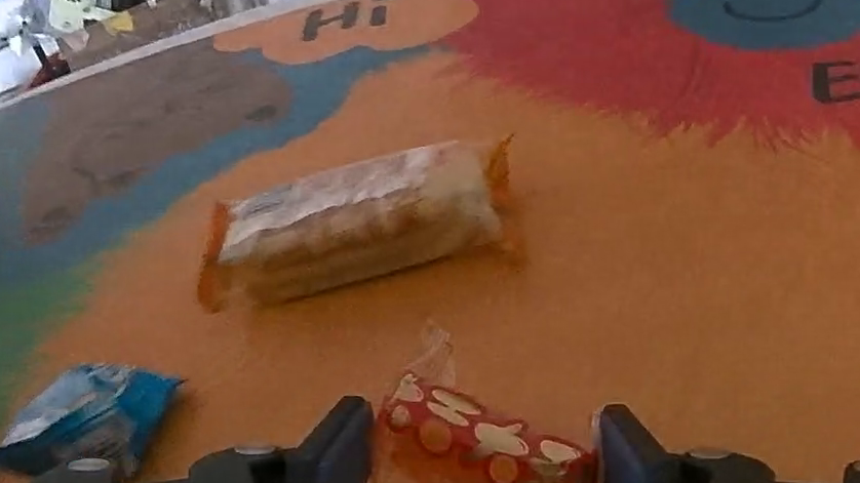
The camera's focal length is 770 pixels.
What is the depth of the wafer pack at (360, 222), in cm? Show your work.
Real span ≈ 3.7 cm
Opposite edges: (346, 165), (374, 279)
Span in pixels = √((374 - 346)² + (279 - 165)²) = 117 px
Depth = focal length × real span / span in pixels = 770 × 3.7 / 117 = 24.4 cm
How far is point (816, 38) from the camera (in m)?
0.289
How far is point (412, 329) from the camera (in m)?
0.220
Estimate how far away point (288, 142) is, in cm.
31.7
